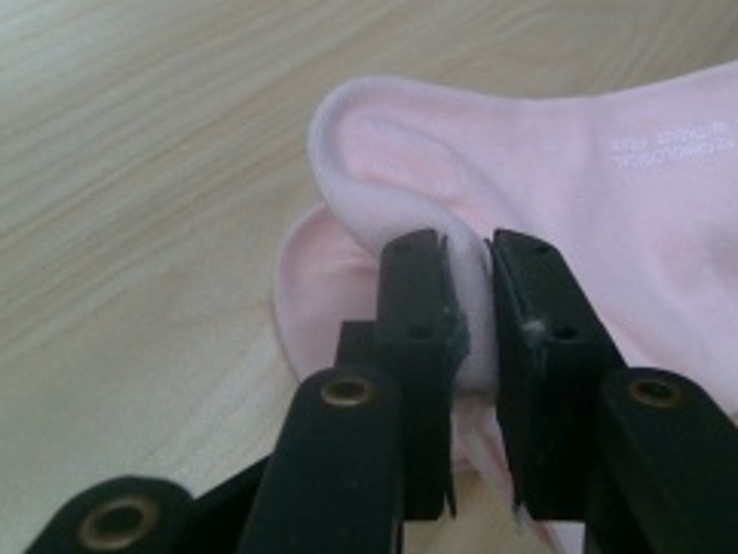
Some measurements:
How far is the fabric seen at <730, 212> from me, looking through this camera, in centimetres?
14.6 centimetres
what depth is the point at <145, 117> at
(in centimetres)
18.8 centimetres
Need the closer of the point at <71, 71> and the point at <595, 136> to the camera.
the point at <595, 136>
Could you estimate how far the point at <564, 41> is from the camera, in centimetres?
23.1 centimetres
